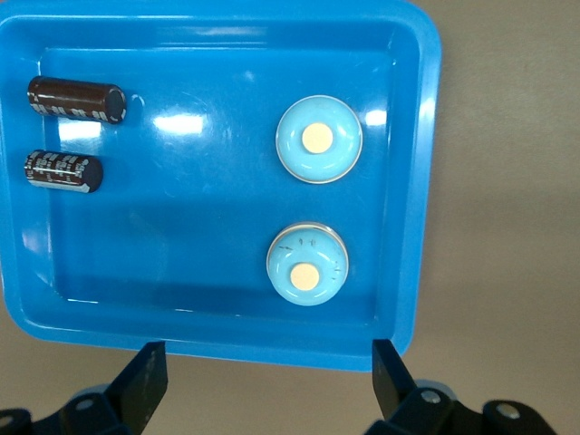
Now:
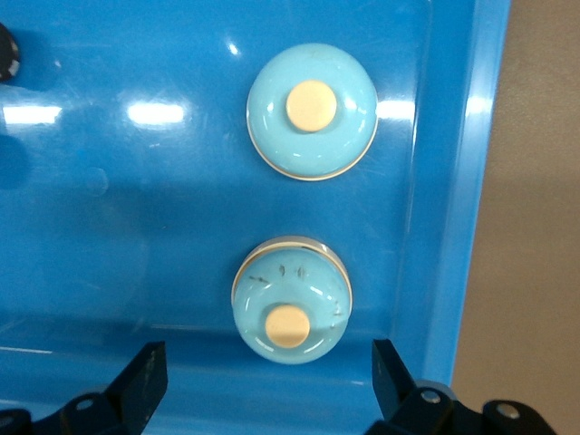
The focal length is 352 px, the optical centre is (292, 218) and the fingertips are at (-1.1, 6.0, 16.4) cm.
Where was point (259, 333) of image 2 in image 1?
[286, 281]
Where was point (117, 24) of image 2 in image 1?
[189, 82]
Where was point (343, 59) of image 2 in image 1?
[337, 107]
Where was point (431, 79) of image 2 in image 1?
[397, 114]
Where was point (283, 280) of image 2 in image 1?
[301, 248]
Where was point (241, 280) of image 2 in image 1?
[274, 249]
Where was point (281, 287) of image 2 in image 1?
[300, 252]
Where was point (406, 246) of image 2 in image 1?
[384, 226]
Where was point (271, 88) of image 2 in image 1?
[292, 125]
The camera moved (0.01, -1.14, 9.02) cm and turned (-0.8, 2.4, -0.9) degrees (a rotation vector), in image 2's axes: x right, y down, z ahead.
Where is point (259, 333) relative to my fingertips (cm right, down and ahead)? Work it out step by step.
Same point in image 1: (286, 281)
Lens distortion: small
With the camera's turn undone = (286, 281) rotated by (0.8, -2.4, 0.9) degrees = (270, 276)
Parallax in y = 276 − 333 = -57 px
Pixels from centre = 276 − 218 = 58 px
Depth = (focal length × move down − pixels from centre × move ahead) / parallax = (352 × (-1.14) − 58 × 9.02) / (-57) = (-401.28 − 523.16) / (-57) = -924.44 / (-57) = 16.2 cm
Right of the camera = (x − centre x) × depth / focal length = (259 − 292) × 16.2 / 352 = -1.5 cm
Down from the camera = (y − centre y) × depth / focal length = (333 − 218) × 16.2 / 352 = 5.3 cm
Offset = (right, down, depth) − fingertips = (-1.5, 5.3, 16.2) − (-1.1, 6.0, 16.4) = (-0.4, -0.7, -0.2) cm
Between the fingers? yes
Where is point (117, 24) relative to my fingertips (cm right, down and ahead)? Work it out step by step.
Same point in image 1: (189, 82)
Lens distortion: small
With the camera's turn undone = (189, 82) rotated by (0.8, -2.4, 0.9) degrees = (174, 73)
Parallax in x = 174 − 117 = 57 px
Pixels from centre = 174 − 292 = -118 px
Depth = (focal length × move right − pixels from centre × move ahead) / parallax = (352 × 0.01 − (-118) × 9.02) / 57 = (3.52 − (-1064.36)) / 57 = 1067.88 / 57 = 18.7 cm
Right of the camera ≈ -9.5 cm
Down from the camera ≈ -10.5 cm
Offset = (right, down, depth) − fingertips = (-9.5, -10.5, 18.7) − (-1.1, 6.0, 16.4) = (-8.4, -16.5, 2.3) cm
Between the fingers? no
